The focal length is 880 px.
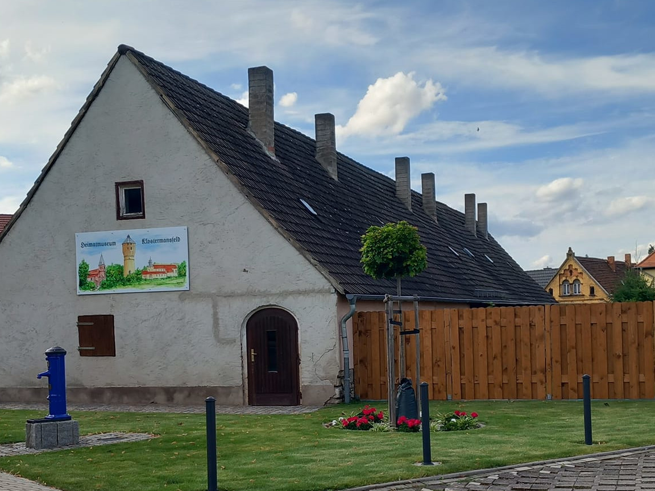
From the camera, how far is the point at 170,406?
66.7ft

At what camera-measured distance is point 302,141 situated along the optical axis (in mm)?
29401

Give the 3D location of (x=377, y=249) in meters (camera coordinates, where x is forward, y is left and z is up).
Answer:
(15.80, -0.90, -0.08)

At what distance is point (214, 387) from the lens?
2014 centimetres

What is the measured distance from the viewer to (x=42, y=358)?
21852mm

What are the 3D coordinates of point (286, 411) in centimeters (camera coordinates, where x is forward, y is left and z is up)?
(1816, 85, -343)

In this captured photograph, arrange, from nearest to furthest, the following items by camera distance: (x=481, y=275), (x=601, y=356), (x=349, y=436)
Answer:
(x=349, y=436)
(x=601, y=356)
(x=481, y=275)

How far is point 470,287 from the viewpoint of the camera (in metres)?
30.5

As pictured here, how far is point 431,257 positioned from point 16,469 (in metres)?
20.3

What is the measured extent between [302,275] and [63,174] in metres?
6.87

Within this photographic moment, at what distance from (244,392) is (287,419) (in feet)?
11.5

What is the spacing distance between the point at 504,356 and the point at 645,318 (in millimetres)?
3143

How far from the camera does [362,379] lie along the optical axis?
796 inches

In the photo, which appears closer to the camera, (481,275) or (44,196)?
(44,196)

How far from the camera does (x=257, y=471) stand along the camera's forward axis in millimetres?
10318

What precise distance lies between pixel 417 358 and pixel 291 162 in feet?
41.6

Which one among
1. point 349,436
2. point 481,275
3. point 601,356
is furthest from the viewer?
point 481,275

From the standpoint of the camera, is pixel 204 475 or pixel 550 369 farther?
pixel 550 369

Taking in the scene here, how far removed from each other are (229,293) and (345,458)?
953cm

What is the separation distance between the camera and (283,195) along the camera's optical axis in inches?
866

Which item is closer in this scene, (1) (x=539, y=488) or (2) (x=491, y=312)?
(1) (x=539, y=488)

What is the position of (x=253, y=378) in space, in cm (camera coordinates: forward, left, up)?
(1984, 166, -299)

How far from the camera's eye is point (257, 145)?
80.0 feet
